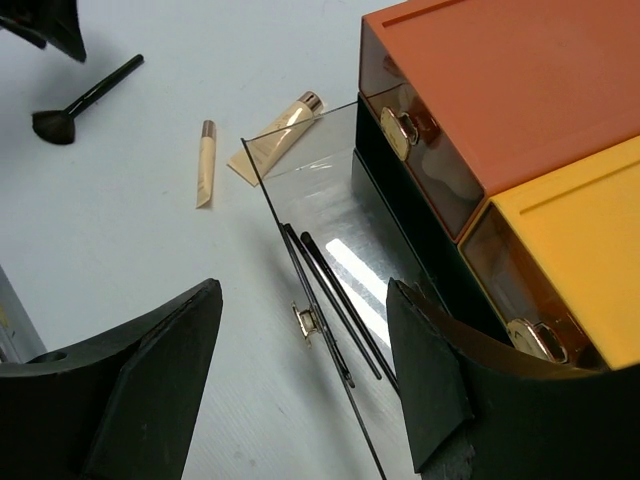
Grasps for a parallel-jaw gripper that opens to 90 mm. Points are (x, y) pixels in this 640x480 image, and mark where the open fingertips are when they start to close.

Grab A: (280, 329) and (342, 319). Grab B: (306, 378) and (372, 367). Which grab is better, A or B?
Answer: A

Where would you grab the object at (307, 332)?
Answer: [[287, 329], [334, 319]]

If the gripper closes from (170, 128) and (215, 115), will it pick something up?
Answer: No

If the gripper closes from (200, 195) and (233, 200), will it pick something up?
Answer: No

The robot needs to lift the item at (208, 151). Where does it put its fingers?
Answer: [[192, 165], [223, 162]]

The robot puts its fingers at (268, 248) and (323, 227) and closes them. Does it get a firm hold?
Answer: Yes

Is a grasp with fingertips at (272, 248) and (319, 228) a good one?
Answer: Yes

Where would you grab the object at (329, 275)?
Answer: [[271, 235], [299, 224]]

